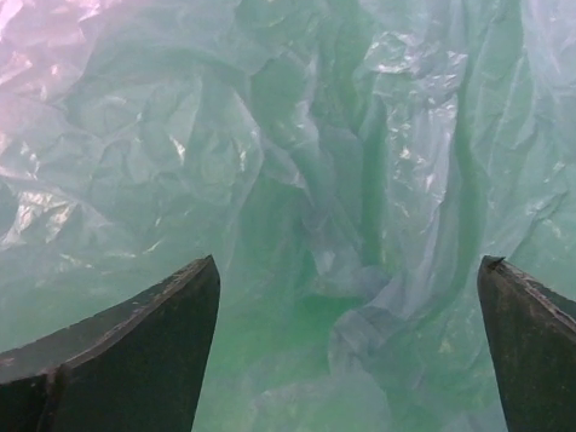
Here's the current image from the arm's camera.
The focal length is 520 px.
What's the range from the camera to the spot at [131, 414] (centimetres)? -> 9.5 centimetres
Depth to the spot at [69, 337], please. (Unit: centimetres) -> 9.5 centimetres
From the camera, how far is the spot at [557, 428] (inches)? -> 3.5 inches
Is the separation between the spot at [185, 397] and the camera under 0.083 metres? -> no
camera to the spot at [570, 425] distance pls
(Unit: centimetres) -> 8.3 centimetres
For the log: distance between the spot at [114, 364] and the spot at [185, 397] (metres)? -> 0.040 metres
